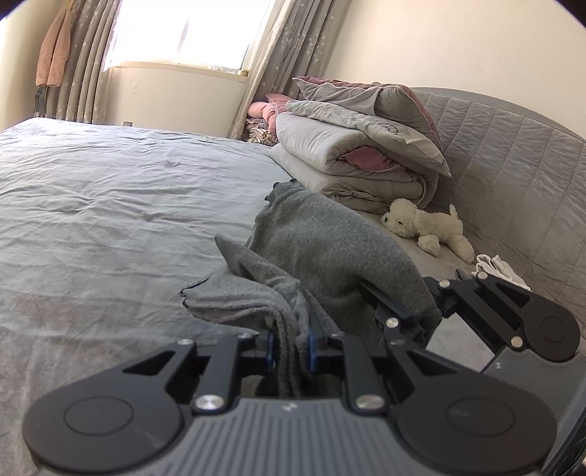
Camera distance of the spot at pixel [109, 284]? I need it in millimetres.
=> 281 millimetres
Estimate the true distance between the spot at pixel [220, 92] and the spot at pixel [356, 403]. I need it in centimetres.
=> 256.8 centimetres
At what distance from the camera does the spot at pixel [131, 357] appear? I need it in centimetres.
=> 21.4 centimetres
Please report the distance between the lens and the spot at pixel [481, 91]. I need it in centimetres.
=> 84.2 centimetres
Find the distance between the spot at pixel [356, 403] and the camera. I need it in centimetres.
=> 5.9 centimetres
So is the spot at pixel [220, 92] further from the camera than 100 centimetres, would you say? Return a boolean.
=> true
